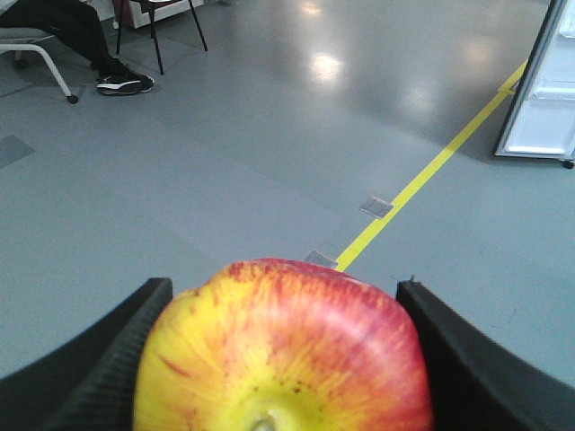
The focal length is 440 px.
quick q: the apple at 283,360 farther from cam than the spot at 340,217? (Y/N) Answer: N.
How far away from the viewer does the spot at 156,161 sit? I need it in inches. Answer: Around 85.8 inches.
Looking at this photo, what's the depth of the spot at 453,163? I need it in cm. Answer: Close to 216.4 centimeters.
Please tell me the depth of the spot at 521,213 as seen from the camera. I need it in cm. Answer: That's 190.4 centimeters.
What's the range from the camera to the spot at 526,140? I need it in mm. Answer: Somewhere near 2067 millimeters.
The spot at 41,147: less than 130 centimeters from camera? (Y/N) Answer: N.
